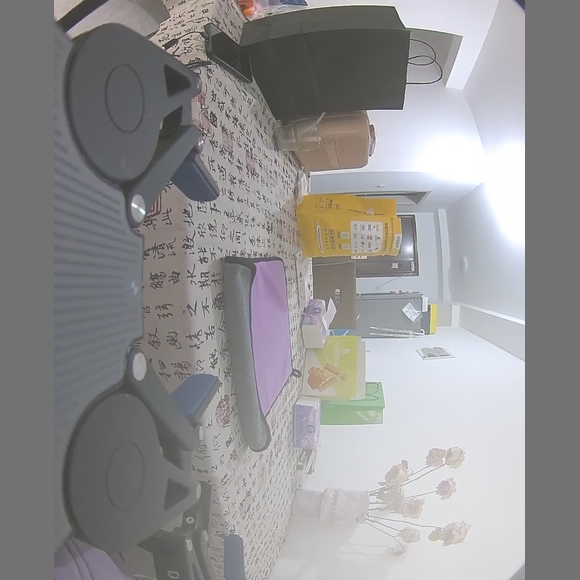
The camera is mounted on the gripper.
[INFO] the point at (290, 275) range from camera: 2.2 ft.
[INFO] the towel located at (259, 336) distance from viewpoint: 1.5 ft.
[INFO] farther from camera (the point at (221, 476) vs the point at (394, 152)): The point at (394, 152).
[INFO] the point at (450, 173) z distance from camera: 8.4 ft.
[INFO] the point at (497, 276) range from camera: 8.3 ft.
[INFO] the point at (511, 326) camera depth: 6.5 ft.
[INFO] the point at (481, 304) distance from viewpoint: 9.7 ft.
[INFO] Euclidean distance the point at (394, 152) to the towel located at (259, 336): 9.9 ft.
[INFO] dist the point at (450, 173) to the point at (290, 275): 9.9 ft.
